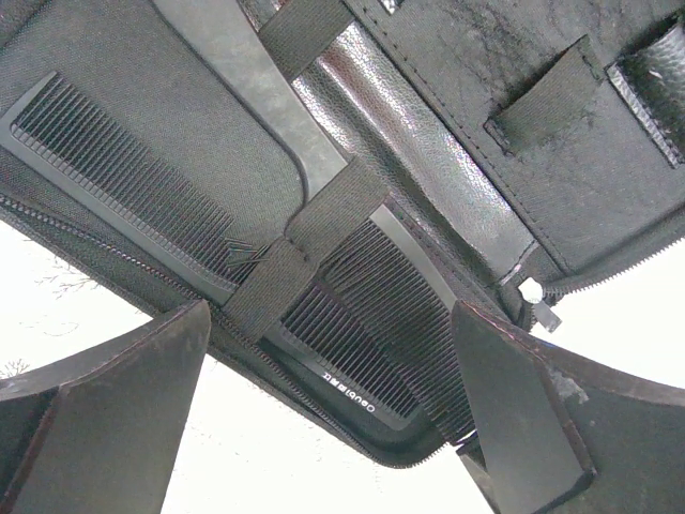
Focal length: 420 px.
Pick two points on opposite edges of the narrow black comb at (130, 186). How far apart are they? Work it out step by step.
Physical size: about 2.7 cm
Edge pixels: (105, 220), (155, 156)
Size in pixels = sqrt((155 - 105)^2 + (220 - 156)^2) = 81 px
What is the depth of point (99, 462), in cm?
8.1
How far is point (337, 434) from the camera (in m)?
0.182
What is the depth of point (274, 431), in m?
0.180
